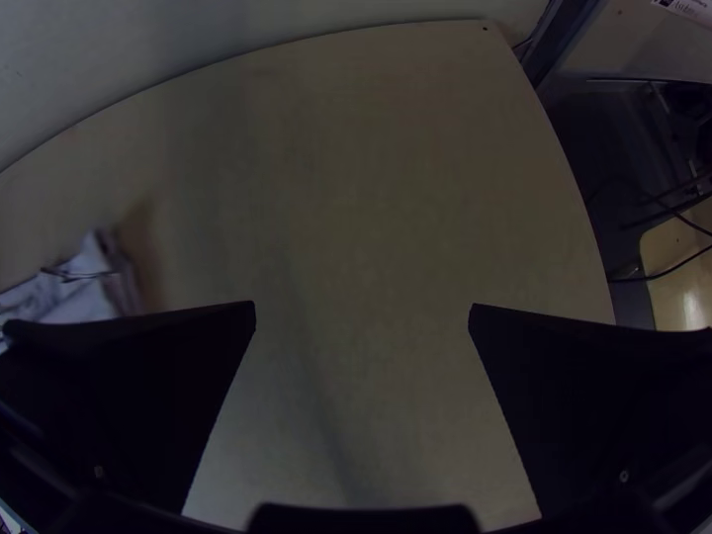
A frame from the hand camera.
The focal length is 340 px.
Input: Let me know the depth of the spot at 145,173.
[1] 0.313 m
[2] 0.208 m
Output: 1
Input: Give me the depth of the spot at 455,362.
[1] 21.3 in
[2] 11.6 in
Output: 2
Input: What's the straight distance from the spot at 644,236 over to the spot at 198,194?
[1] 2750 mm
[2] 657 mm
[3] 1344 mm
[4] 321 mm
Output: 2
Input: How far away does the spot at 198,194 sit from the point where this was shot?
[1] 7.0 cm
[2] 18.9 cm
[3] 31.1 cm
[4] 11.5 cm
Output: 3
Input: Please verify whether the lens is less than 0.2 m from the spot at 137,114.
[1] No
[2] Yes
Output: 1
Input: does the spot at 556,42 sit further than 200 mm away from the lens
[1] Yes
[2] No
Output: 1
